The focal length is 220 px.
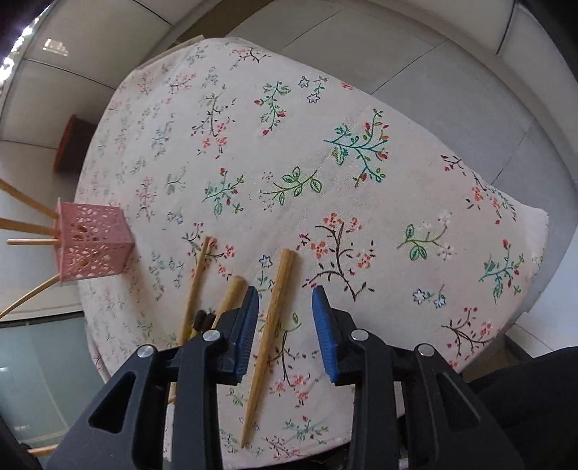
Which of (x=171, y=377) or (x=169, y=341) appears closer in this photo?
(x=171, y=377)

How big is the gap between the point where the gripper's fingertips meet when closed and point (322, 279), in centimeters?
2.8

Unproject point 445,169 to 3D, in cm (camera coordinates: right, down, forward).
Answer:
(10.1, -4.4, 10.9)

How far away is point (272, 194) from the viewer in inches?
6.10

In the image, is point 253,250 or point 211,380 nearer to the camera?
point 211,380

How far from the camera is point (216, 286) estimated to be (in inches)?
6.85

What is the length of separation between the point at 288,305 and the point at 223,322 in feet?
0.222

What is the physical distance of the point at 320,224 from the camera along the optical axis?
0.142 metres

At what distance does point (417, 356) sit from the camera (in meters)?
0.062

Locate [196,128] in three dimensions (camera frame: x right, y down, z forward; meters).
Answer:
(-0.087, -0.109, 0.188)

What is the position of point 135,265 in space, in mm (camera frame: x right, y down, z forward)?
(-185, 32, 229)

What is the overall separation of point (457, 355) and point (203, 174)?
24.7 centimetres

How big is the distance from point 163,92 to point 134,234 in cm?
19.6

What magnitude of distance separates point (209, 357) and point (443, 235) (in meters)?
0.138

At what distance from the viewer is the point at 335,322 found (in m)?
0.087

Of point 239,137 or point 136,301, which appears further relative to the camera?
point 136,301

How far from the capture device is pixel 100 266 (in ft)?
0.666

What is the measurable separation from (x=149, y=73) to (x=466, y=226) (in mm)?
440

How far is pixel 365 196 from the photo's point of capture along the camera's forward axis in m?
0.130

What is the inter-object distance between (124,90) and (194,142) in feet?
0.961

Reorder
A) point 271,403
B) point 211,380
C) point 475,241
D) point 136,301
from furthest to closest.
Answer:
point 136,301 > point 271,403 > point 475,241 > point 211,380

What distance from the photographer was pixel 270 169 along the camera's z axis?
156 millimetres

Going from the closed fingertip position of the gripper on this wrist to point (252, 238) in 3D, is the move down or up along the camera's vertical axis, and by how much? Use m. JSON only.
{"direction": "up", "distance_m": 0.037}

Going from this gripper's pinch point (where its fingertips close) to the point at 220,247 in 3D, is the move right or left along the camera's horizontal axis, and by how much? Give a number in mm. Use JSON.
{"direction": "left", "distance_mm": 52}

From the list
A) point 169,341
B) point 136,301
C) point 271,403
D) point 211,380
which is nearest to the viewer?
point 211,380

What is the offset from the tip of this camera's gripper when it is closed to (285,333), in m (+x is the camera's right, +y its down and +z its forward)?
(-0.001, 0.031, 0.022)

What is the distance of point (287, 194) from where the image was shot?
15.0cm
